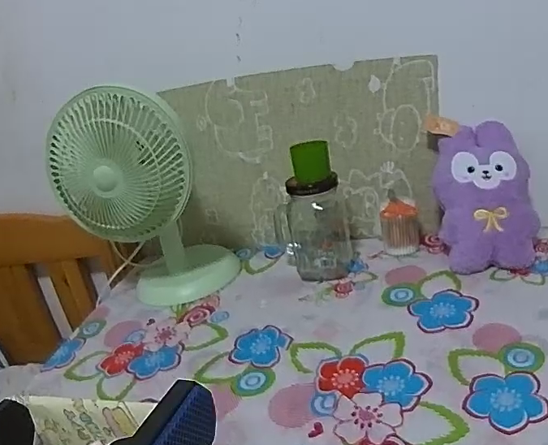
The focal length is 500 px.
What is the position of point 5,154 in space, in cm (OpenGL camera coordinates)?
(-57.4, 14.1, -93.4)

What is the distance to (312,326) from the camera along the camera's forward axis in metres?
0.589

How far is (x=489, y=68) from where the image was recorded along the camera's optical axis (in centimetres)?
66.1

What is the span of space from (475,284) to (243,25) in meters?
0.511

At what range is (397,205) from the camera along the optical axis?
2.245ft

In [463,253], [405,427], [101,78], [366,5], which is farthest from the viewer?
[101,78]

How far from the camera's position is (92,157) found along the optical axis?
0.611 metres

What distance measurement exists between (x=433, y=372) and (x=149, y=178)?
0.407 meters

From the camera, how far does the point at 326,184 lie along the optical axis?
2.146 ft

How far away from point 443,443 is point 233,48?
0.628 metres

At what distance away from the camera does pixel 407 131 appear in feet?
2.389

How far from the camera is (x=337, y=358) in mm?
520

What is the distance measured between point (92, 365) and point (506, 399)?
49.6cm

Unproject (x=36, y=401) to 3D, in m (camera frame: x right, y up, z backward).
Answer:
(-0.218, -0.147, -0.386)

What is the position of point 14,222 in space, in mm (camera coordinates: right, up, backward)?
(-551, 5, -946)

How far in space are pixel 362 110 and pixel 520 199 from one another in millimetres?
271

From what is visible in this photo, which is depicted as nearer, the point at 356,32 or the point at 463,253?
the point at 463,253

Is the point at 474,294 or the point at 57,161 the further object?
the point at 57,161

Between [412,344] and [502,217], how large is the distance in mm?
222

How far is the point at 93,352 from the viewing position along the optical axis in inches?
25.17

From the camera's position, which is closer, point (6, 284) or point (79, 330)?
point (79, 330)

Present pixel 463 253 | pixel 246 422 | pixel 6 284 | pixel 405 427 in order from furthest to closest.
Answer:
pixel 6 284, pixel 463 253, pixel 246 422, pixel 405 427

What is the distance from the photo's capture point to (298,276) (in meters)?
0.721
